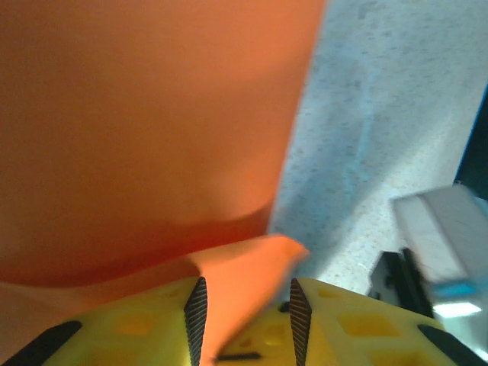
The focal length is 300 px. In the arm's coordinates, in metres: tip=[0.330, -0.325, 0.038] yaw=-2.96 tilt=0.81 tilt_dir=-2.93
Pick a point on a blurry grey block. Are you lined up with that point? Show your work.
Blurry grey block: pixel (442, 229)
Where the gripper would land, going straight down: (206, 261)
Error right in the image ≈ 0.041 m
Error up in the image ≈ 0.021 m
Image right, in the arm's axes = (cos(yaw), sin(yaw)) = (cos(-2.96), sin(-2.96)) = (-0.984, -0.181)
Image up, in the arm's axes = (-sin(yaw), cos(yaw)) = (0.181, -0.984)
Move = error right · image right + error up · image up = 0.041 · (-0.984, -0.181) + 0.021 · (0.181, -0.984) = (-0.037, -0.028) m
Goal = tip + move = (0.330, -0.325) + (-0.037, -0.028) = (0.293, -0.353) m
Length of the move = √((-0.037)² + (-0.028)²) = 0.046 m
Lined up (within 0.02 m)? 0.046 ≥ 0.02, so no
